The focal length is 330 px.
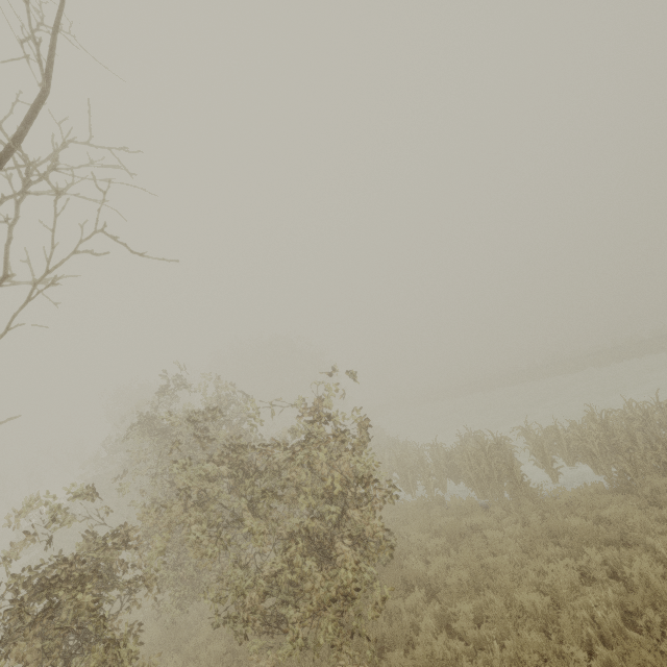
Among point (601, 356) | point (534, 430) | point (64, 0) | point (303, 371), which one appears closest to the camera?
point (64, 0)

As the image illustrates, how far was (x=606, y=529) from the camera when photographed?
747 cm

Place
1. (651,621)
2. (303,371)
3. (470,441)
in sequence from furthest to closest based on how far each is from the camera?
(303,371) > (470,441) > (651,621)

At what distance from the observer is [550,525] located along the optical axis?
7.83 metres

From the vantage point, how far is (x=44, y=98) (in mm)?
2863

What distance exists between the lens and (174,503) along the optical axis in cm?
593

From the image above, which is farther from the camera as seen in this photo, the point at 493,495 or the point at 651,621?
the point at 493,495

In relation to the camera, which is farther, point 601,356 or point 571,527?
point 601,356

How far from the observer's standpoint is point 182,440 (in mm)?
9930

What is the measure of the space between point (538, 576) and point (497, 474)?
4.32m

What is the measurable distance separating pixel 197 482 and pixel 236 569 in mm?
1627

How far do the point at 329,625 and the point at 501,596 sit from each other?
3.55 metres

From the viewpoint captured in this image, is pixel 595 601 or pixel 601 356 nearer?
pixel 595 601

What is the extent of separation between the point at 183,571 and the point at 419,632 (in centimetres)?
541

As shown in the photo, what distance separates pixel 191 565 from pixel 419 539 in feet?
20.1

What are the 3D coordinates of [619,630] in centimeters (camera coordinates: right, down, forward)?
(437, 453, 509)

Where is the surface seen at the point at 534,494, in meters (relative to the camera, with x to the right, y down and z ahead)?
(5.92, 4.75, 9.84)

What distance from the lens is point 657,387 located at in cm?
2023

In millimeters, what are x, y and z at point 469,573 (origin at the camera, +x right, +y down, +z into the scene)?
(2887, 5098, 7078)
